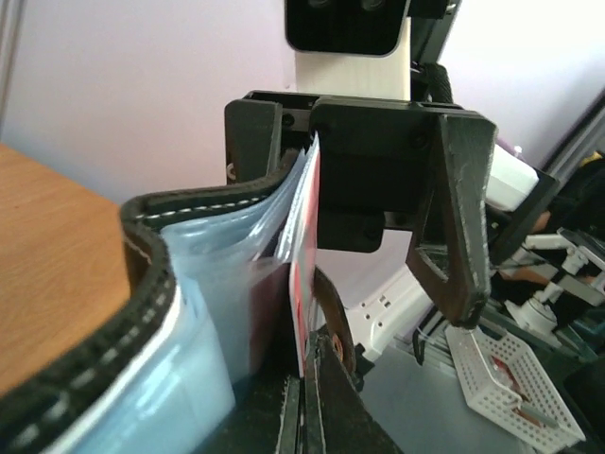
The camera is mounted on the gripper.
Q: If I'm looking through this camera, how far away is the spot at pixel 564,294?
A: It's about 49.4 in away.
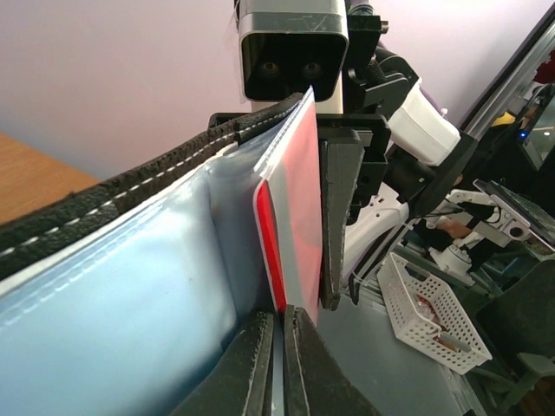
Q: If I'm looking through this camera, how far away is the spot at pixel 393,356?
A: It's about 28.2 in away.
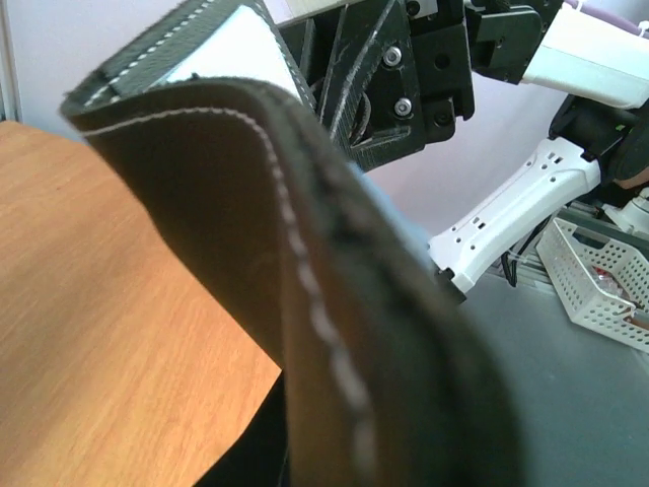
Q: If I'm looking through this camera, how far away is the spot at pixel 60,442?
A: It's about 13.4 in away.
